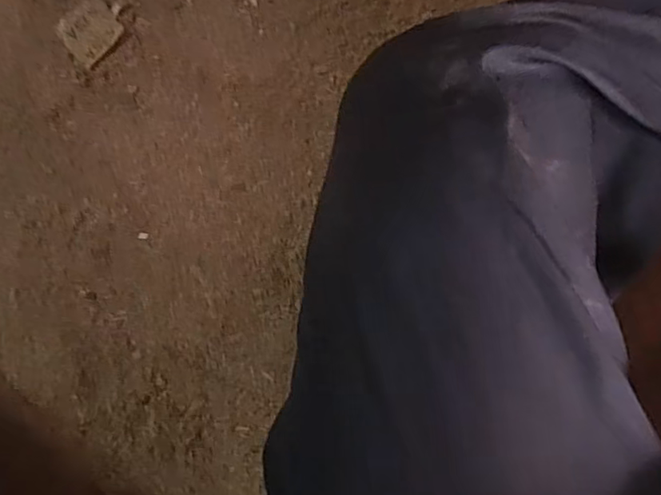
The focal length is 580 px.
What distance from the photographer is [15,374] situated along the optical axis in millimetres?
499

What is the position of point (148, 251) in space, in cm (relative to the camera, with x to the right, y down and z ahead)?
(-15.1, 0.4, 48.7)

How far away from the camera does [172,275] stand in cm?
48.6

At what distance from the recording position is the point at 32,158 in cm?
49.4

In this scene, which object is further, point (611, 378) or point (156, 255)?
point (156, 255)

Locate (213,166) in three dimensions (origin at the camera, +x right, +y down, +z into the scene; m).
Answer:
(-0.096, -0.066, 0.480)

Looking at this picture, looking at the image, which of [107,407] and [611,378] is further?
[107,407]

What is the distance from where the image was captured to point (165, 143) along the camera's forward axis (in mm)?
485

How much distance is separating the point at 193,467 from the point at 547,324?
0.362 metres

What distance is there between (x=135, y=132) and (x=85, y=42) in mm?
80

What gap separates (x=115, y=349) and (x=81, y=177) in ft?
0.476

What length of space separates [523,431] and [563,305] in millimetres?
51

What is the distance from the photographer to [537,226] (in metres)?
0.227

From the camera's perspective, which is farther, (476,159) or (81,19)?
(81,19)

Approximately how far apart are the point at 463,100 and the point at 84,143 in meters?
0.360

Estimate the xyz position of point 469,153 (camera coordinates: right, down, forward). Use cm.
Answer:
(5.5, -3.7, 23.1)

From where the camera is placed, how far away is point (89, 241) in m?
0.488

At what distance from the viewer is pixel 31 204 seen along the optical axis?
49.4cm

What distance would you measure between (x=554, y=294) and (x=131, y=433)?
0.394 metres

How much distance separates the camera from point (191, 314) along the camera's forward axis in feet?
1.583

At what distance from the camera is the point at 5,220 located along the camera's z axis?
1.611 feet
